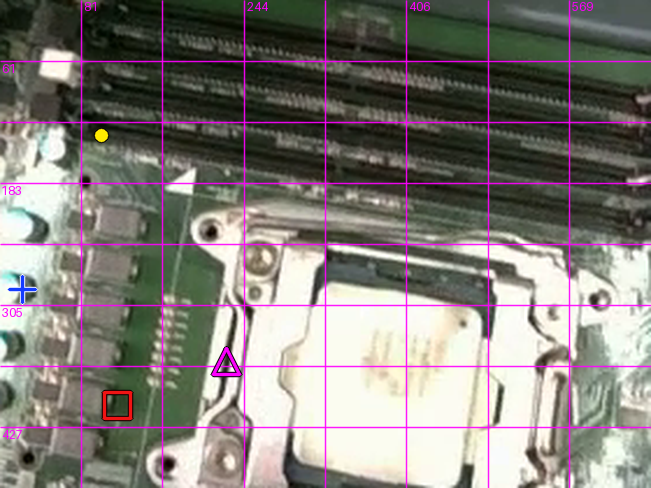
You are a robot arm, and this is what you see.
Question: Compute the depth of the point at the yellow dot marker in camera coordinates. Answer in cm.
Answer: 21.8

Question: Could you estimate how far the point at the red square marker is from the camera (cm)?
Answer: 21.7

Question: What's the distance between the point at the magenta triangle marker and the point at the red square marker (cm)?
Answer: 2.8

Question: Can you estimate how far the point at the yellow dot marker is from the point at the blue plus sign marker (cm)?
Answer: 4.1

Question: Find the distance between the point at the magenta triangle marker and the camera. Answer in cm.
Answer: 21.5

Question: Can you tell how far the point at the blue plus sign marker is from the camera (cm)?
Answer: 21.0

